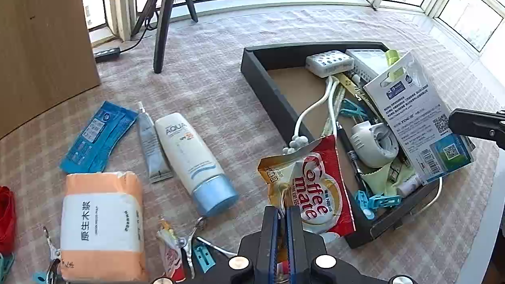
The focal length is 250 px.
The physical width of the white AQUA tube seen at (190, 153) comes out to 47 mm.
Of the white AQUA tube seen at (190, 153) and the orange tissue pack seen at (102, 230), the more remote from the camera is the white AQUA tube.
